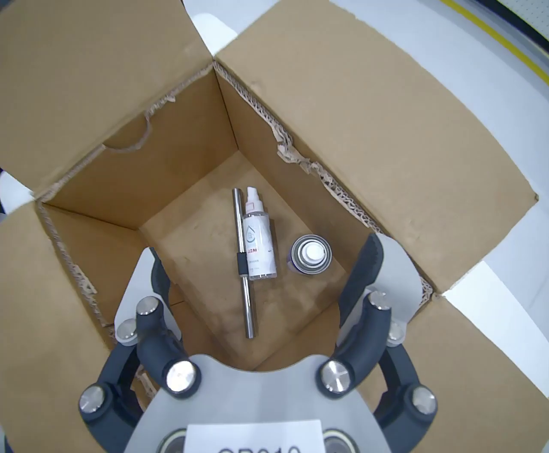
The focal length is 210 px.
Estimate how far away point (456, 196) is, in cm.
17.1
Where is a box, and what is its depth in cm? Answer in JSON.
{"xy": [132, 136], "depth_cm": 21.6}
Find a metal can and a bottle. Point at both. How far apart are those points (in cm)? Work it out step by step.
Metal can: pixel (309, 255), depth ≈ 24.2 cm
Bottle: pixel (260, 250), depth ≈ 28.7 cm
Offset across the image ≈ 5.9 cm
Depth offset = 28.7 − 24.2 = 4.5 cm
Total distance = √(offset across the image² + depth offset²) = √(5.9² + 4.5²) = 7.4 cm
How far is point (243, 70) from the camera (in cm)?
20.3
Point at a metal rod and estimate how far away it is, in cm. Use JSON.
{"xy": [248, 304], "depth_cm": 29.9}
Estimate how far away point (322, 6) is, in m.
0.214
